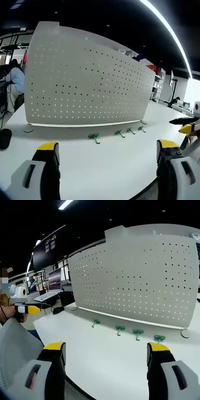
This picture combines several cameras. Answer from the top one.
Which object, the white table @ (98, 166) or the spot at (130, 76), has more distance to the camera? The spot at (130, 76).
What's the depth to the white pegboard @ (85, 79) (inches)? 13.5 inches.
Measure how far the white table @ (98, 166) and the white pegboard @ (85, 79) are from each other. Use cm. 31.2 centimetres.
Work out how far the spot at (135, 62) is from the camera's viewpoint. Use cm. 41.6 centimetres.
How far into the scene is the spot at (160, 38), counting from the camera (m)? 1.854 metres.
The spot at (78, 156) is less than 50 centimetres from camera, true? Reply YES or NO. YES.
